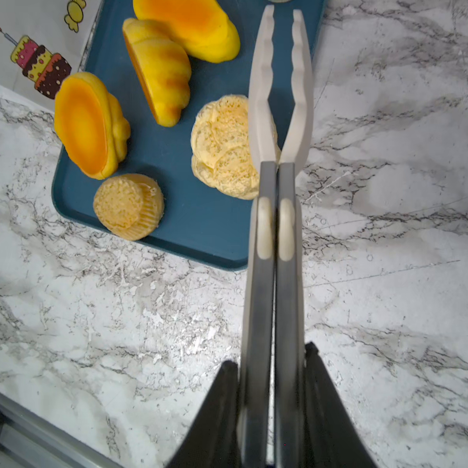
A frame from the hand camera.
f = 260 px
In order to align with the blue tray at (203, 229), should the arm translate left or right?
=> left
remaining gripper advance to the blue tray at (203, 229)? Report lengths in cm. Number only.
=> 18.6
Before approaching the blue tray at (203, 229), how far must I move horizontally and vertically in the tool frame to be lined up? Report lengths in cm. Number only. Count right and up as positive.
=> [-7.1, -3.9]
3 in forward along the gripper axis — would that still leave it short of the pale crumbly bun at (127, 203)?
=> Yes
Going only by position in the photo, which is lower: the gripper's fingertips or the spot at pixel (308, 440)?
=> The spot at pixel (308, 440)
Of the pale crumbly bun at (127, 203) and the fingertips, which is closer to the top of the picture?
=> The pale crumbly bun at (127, 203)
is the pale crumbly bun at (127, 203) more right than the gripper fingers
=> No
